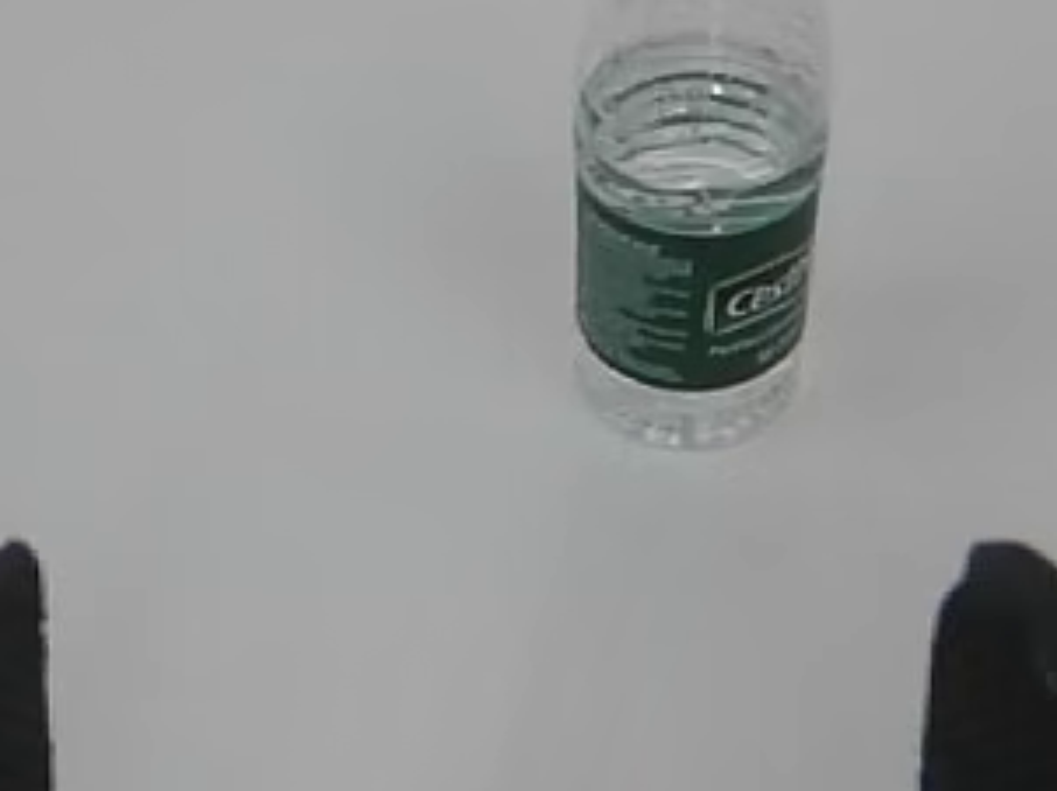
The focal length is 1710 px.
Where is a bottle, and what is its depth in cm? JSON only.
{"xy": [698, 131], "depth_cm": 37.6}
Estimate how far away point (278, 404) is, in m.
0.459
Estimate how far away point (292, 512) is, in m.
0.433
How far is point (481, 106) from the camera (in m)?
0.544
